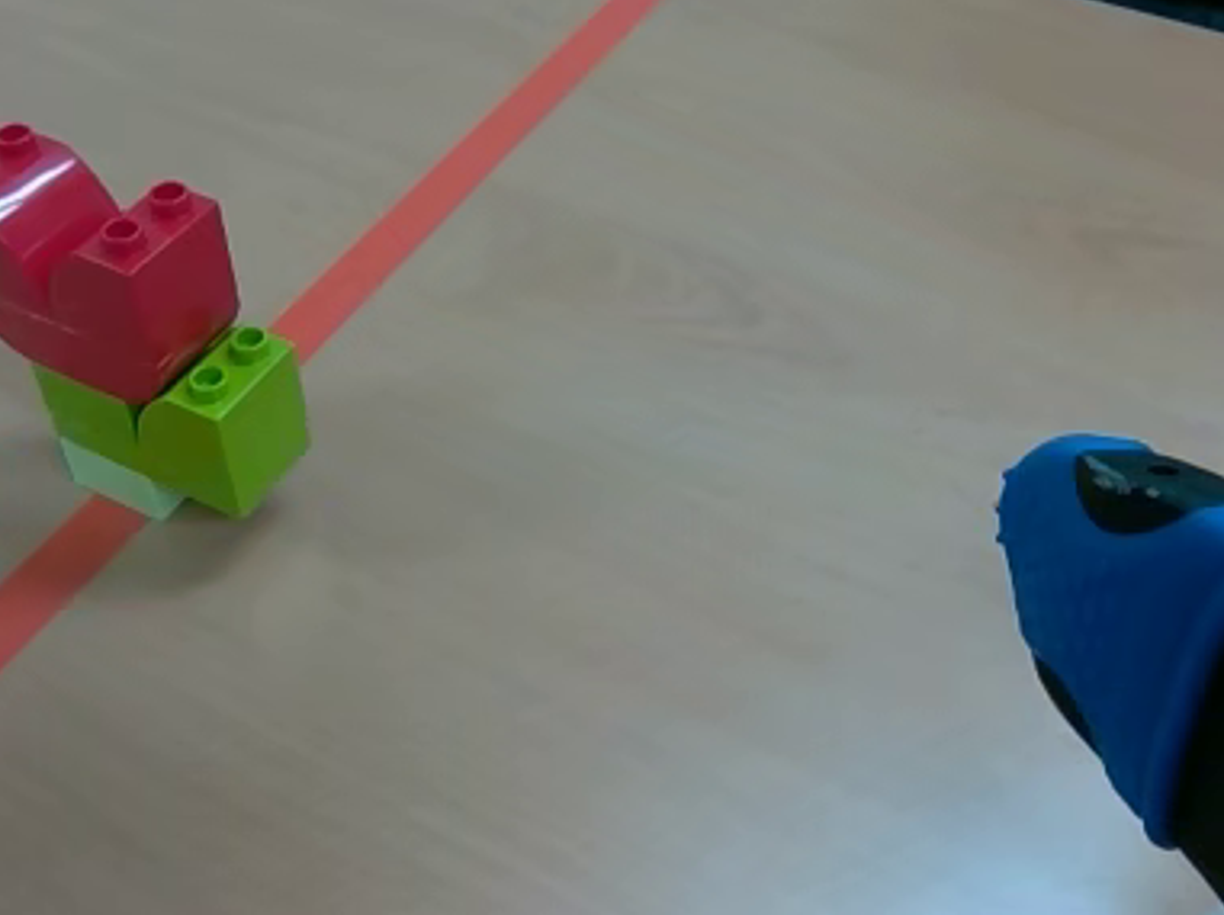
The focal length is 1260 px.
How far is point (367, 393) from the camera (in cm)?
38.8
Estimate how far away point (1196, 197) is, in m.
0.466
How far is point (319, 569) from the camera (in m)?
0.343
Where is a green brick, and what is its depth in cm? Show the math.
Position in the image: (226, 431)
Edge pixels: (171, 486), (296, 361)
Apparent size = √((296 - 171)² + (486 - 361)²) = 177 px
True size ≈ 4.8 cm
Depth = focal length · true size / apparent size = 1260 · 4.8 / 177 = 34.2 cm
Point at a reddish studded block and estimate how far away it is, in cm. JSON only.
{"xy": [107, 293], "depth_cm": 28.6}
